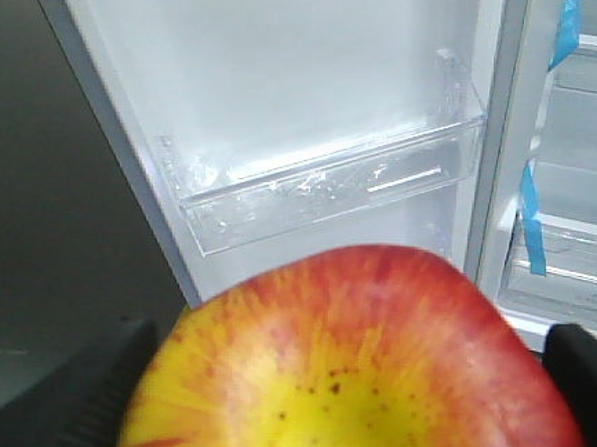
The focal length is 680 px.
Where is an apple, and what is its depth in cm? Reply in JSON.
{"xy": [348, 404], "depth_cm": 9.0}
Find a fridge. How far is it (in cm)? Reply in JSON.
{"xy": [535, 87], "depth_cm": 85.3}
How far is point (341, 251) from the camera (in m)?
0.106
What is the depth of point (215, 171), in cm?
60.6
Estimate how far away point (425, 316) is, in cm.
9.4
